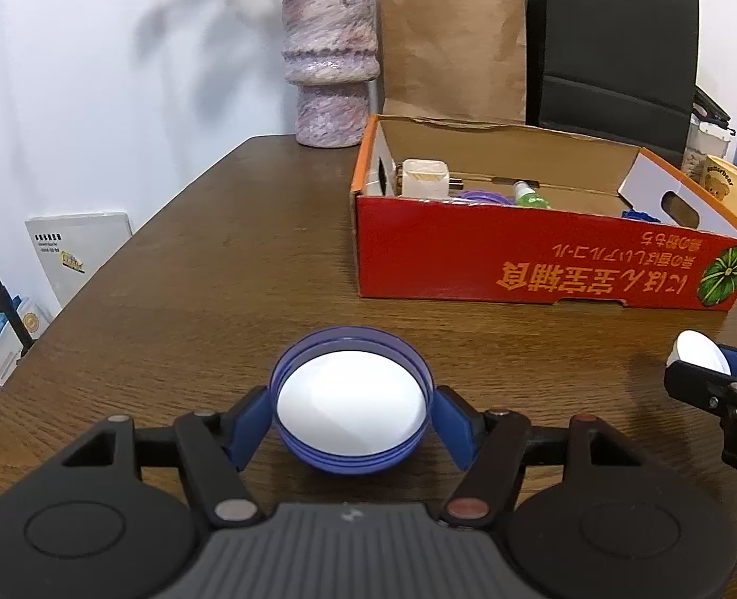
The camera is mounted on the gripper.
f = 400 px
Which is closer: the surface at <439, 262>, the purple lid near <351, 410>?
the purple lid near <351, 410>

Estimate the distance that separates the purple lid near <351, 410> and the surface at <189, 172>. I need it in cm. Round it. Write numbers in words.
sixty-nine centimetres

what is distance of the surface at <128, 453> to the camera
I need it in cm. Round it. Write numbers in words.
seven centimetres

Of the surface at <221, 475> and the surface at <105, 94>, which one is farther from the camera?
the surface at <105, 94>

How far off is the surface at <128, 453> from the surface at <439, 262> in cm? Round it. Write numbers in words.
nineteen centimetres

